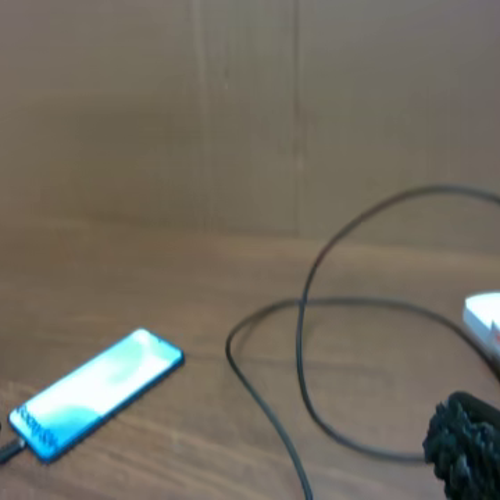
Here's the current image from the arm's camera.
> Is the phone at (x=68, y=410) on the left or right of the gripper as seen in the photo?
left
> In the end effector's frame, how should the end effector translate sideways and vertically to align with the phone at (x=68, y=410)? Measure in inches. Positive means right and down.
(-5.5, 9.0)
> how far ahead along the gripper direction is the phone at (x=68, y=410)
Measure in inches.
9.2
